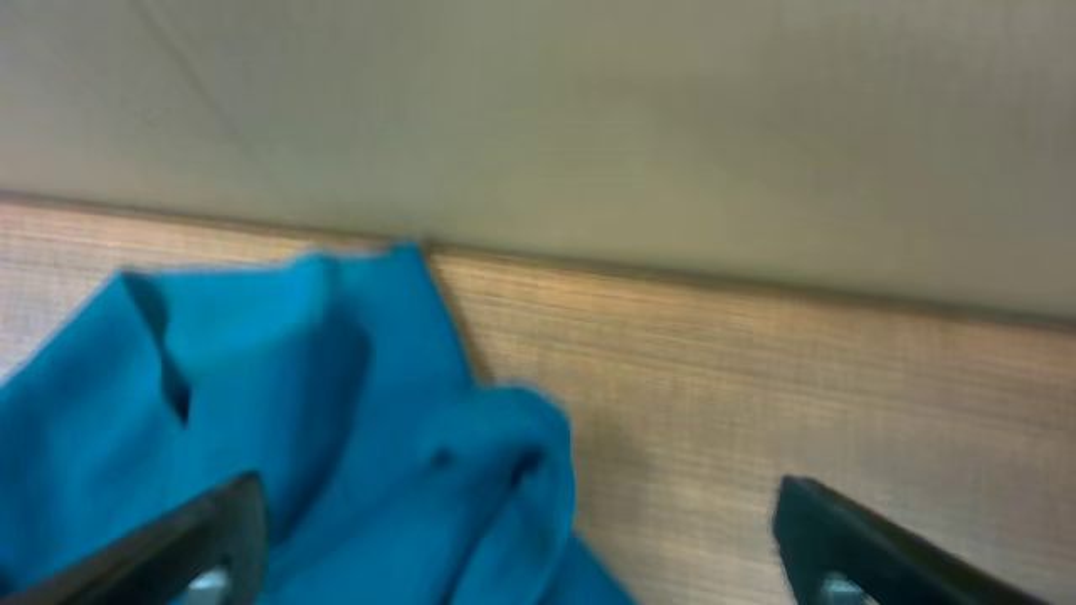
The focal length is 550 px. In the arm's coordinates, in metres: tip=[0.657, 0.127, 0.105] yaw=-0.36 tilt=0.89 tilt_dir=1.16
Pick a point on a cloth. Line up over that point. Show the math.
Cloth: pixel (281, 372)
Going straight down, the gripper lands at: (514, 534)
Gap right in the picture ≈ -0.091 m
Gap up in the picture ≈ 0.057 m
Picture right, in the arm's axes = (cos(yaw), sin(yaw)) = (cos(-0.36), sin(-0.36)) = (0.936, -0.352)
Picture up, in the arm's axes = (-sin(yaw), cos(yaw)) = (0.352, 0.936)
Move = gap right × picture right + gap up × picture up = -0.091 × (0.936, -0.352) + 0.057 × (0.352, 0.936) = (-0.065, 0.085) m
Target = tip + move = (0.657, 0.127) + (-0.065, 0.085) = (0.592, 0.212) m
Distance to move = √((-0.065)² + 0.085²) = 0.107 m
Lined up already (within 0.02 m)? 0.107 ≥ 0.02, so no
